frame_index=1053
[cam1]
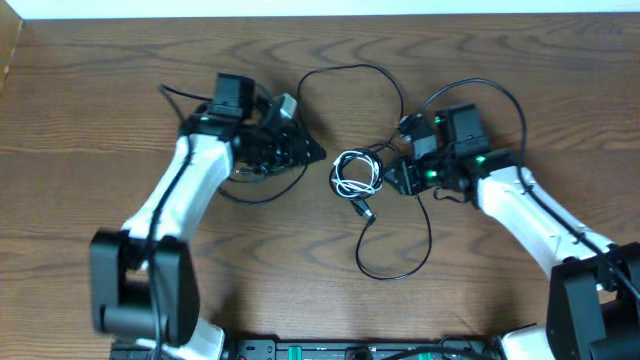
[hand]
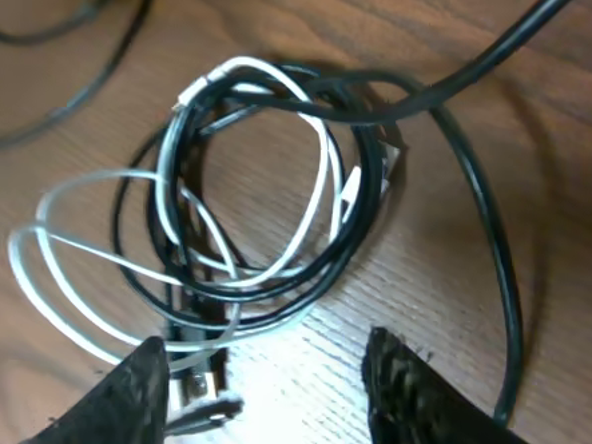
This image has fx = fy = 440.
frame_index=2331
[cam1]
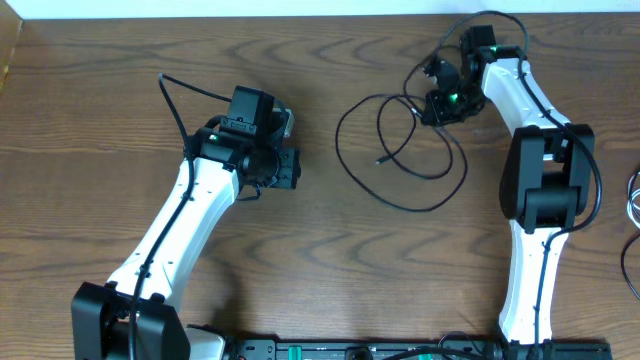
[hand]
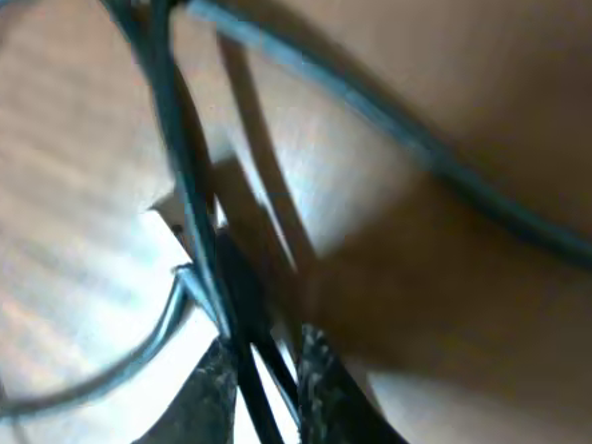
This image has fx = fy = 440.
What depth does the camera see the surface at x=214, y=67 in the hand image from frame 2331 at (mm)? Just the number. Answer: 86
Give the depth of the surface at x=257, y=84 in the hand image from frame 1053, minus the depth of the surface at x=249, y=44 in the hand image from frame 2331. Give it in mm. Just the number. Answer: 98
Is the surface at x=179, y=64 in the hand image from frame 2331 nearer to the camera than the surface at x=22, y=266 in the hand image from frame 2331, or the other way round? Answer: surface at x=179, y=64 in the hand image from frame 2331
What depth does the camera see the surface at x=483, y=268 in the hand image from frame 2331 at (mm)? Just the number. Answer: 83
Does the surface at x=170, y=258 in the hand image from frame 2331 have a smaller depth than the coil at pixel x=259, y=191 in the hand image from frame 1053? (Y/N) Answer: Y.
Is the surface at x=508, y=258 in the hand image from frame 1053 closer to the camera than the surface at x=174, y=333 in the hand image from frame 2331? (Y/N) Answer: N.
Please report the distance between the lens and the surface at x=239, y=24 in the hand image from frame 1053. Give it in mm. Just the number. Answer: 196
